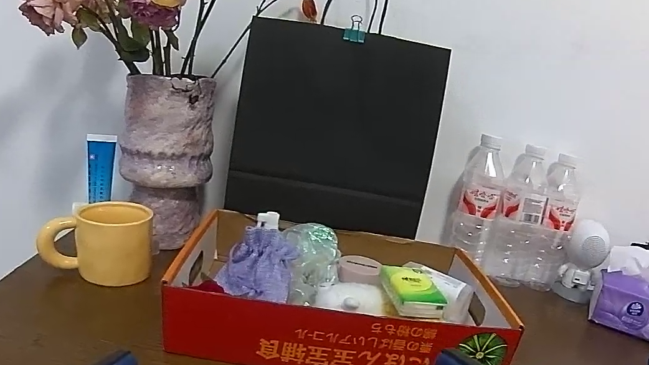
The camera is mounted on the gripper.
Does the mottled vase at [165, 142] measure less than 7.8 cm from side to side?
No.

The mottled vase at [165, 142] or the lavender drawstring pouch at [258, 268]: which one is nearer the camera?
The lavender drawstring pouch.

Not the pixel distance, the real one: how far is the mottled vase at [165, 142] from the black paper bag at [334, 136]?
21.4 cm.

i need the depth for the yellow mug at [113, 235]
48.9 cm.

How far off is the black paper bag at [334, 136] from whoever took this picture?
56.2 cm.

